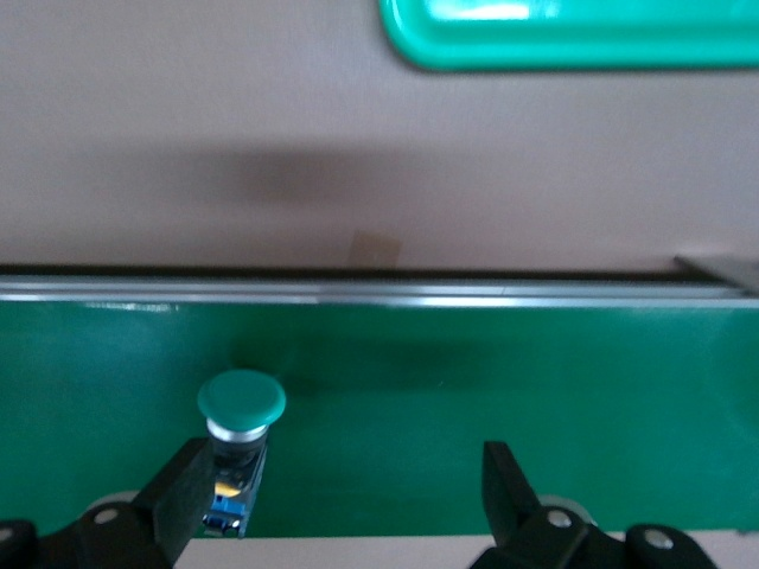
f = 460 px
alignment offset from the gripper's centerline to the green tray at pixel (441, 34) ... right 1.6 in, up 6.9 in
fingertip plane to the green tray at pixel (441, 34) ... 3.1 in
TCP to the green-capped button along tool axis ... 1.8 in
